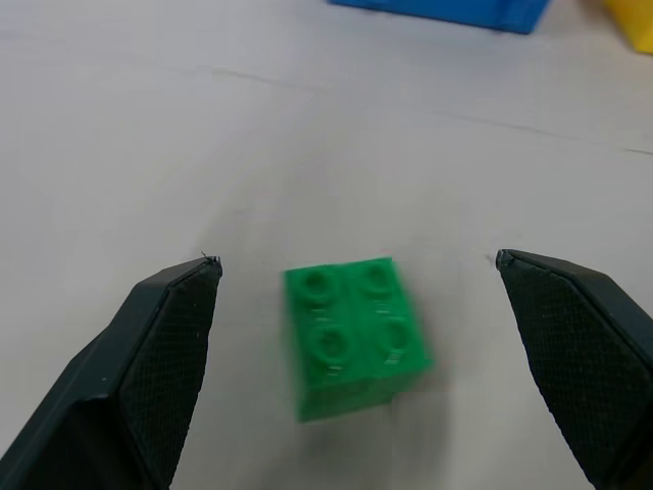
(1) How broad is the green cube? Reply in plain English.
Solution: Maybe 34 mm.
(2) The green cube is how far from the camera? Reply in plain English.
Solution: The camera is 102 mm from the green cube.
